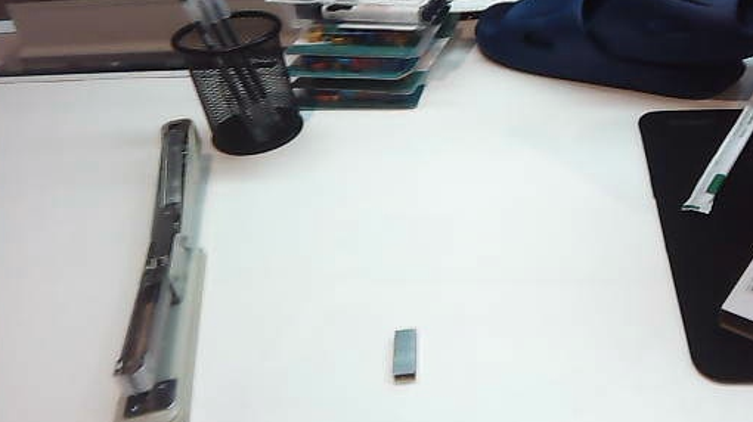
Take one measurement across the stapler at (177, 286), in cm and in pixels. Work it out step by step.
Real span ≈ 4.2 cm
Endpoints: (139, 283), (202, 289)
Span in the image = √((202 - 139)² + (289 - 283)²) = 63 px
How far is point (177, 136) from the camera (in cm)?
55.0
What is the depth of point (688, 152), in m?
0.528
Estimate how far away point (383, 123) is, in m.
0.618
